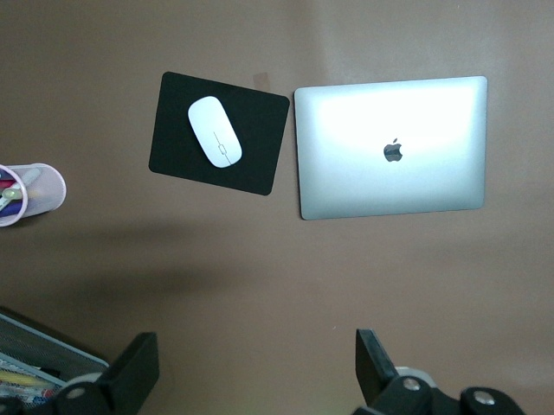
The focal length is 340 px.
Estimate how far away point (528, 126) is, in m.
0.537
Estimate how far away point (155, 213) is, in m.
0.565
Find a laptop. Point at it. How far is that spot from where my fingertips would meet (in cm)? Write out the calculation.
Where the fingertips would meet: at (258, 337), depth ≈ 16.4 cm
Laptop: at (387, 147), depth ≈ 53.8 cm
Ahead = object depth - fingertip depth = 53.8 - 16.4 = 37.4 cm
Right of the fingertips ≈ 18.3 cm
Down from the fingertips ≈ -16.5 cm
Distance = √(ahead² + right² + down²) = √(37.4² + 18.3² + (-16.5)²) = 44.8 cm
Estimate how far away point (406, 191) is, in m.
0.550
